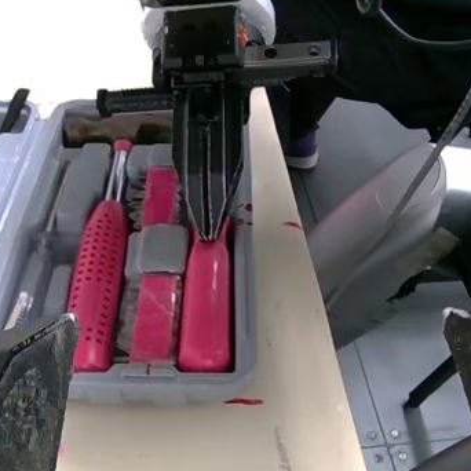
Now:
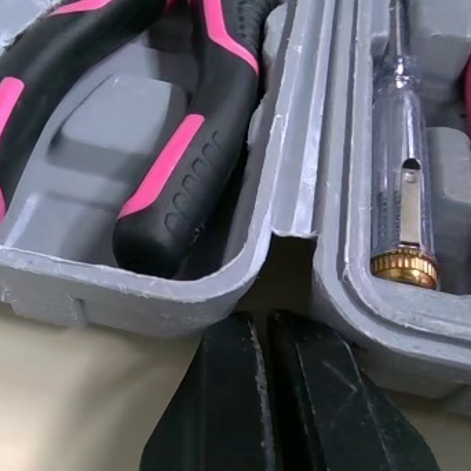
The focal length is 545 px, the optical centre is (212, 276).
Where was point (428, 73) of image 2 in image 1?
[68, 233]
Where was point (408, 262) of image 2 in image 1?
hidden
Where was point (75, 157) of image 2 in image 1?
out of view
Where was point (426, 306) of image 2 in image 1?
hidden
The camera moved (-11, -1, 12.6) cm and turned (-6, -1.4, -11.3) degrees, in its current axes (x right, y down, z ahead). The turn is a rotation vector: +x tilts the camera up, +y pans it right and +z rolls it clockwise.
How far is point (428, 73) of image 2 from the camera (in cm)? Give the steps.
In image 1: (68, 233)
Lens distortion: small
With the camera's turn undone = (68, 233) rotated by (6, 1.4, 11.3) degrees = (97, 149)
Disparity in x = 97 − 428 = -331 px
Pixels from centre = 97 − 212 = -115 px
Depth = (focal length × move right − pixels from centre × move ahead) ÷ disparity = (545 × (-11) − (-115) × 12.6) ÷ (-331) = (-5995 − (-1449)) ÷ (-331) = -4546 ÷ (-331) = 13.7 cm
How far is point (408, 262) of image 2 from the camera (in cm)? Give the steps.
In image 1: hidden, so can't triangulate
Estimated depth ≈ 9.2 cm
